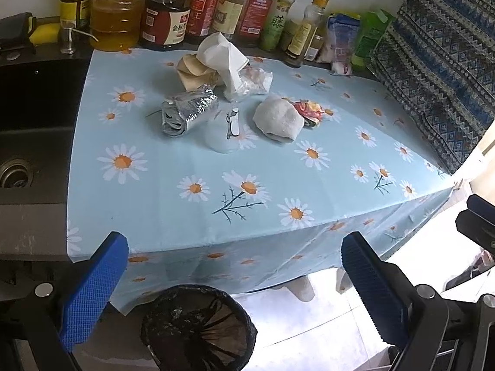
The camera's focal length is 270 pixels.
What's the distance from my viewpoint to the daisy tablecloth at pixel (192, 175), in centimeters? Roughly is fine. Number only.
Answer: 35
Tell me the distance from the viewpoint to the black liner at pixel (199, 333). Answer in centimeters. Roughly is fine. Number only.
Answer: 61
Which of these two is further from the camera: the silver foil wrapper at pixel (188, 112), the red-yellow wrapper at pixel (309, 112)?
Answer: red-yellow wrapper
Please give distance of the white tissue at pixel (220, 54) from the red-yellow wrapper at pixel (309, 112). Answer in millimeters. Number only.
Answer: 198
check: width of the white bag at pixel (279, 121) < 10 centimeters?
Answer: yes
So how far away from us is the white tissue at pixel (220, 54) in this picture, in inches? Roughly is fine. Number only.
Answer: 15
